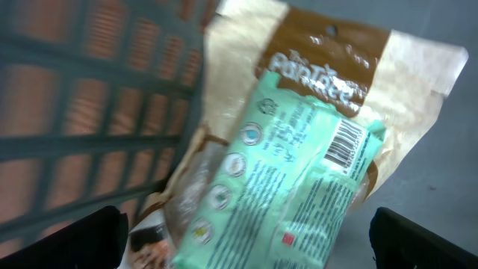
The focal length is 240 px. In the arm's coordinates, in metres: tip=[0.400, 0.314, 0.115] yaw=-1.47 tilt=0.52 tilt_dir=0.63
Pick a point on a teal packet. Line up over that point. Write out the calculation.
Teal packet: at (266, 223)
Going straight down, the gripper lands at: (256, 197)
Gap right in the picture ≈ 0.006 m
Gap up in the picture ≈ -0.013 m
Picture right, in the arm's axes = (cos(yaw), sin(yaw)) = (cos(-1.47), sin(-1.47)) = (0.101, -0.995)
Picture up, in the arm's axes = (-sin(yaw), cos(yaw)) = (0.995, 0.101)
Move = gap right × picture right + gap up × picture up = 0.006 × (0.101, -0.995) + (-0.013) × (0.995, 0.101) = (-0.012, -0.007) m
New position = tip + move = (0.400, 0.314) + (-0.012, -0.007) = (0.388, 0.307) m
Distance to move = √((-0.012)² + (-0.007)²) = 0.014 m
Already lined up (within 0.02 m)? 0.014 < 0.02, so yes
